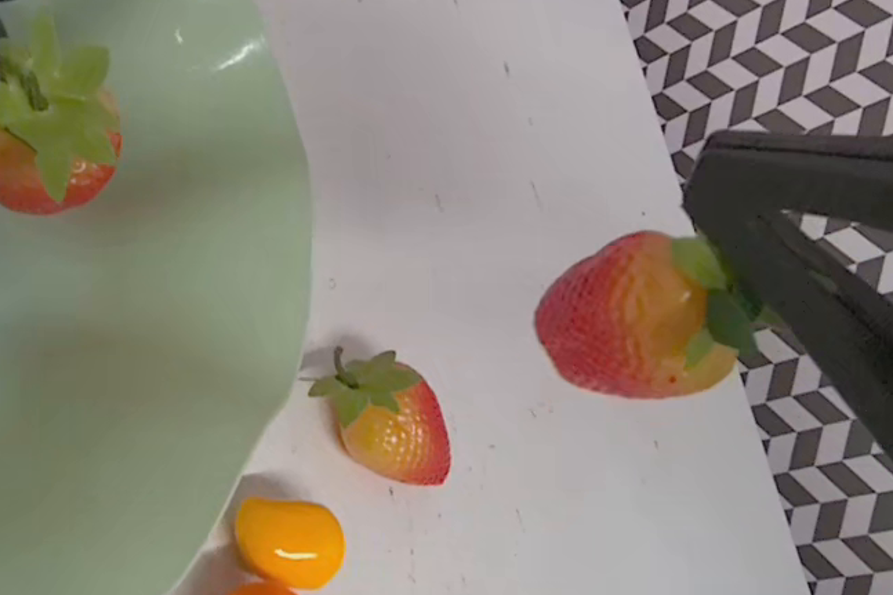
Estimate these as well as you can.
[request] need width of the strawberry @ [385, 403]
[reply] 36mm
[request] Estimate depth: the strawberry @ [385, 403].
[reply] 318mm
